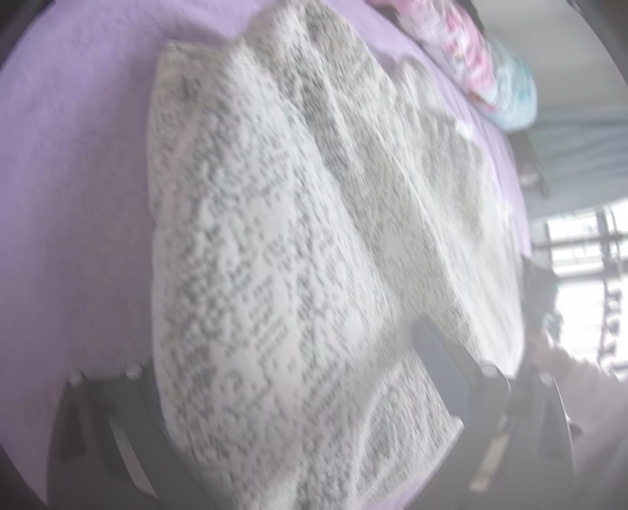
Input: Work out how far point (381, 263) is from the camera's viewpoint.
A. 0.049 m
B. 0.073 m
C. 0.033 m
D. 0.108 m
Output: D.
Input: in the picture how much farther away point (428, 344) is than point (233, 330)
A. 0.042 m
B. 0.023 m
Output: A.
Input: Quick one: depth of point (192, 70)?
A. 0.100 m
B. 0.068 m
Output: B.
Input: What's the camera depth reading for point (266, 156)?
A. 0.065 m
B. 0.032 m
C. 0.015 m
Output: A.
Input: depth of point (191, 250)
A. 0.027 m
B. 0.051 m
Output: B.
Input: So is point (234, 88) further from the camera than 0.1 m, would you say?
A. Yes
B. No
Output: B.
